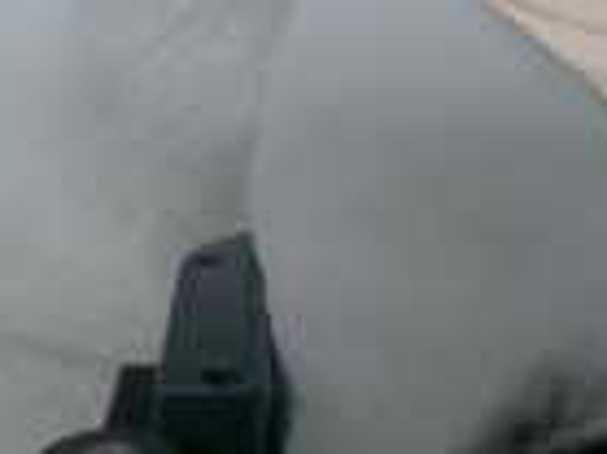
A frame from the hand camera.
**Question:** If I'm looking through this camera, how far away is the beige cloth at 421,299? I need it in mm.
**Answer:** around 80 mm

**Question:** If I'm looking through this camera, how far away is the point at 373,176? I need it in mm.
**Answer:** around 88 mm

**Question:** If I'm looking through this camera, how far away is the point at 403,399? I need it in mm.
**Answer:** around 75 mm

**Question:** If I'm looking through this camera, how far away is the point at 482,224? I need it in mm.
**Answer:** around 82 mm

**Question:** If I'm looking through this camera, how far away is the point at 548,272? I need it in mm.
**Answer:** around 78 mm

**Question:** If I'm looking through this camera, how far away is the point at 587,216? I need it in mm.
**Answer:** around 80 mm

